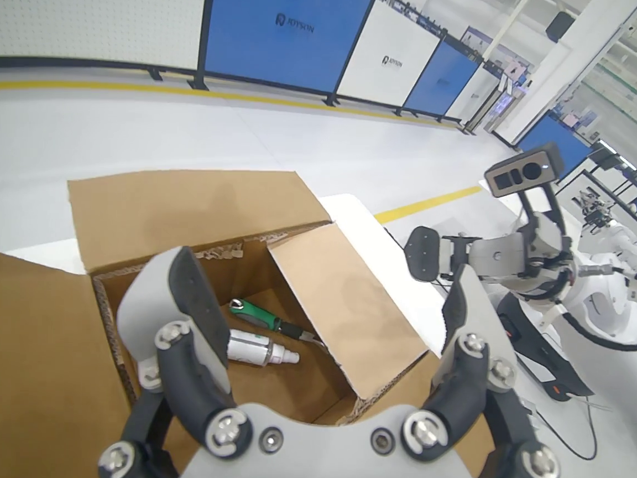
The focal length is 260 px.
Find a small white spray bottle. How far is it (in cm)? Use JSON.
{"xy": [254, 349], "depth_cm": 36.4}
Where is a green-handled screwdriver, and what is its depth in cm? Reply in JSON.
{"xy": [260, 317], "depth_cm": 41.0}
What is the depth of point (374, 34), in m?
2.671
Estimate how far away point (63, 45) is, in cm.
145.6
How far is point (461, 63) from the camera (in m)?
3.848
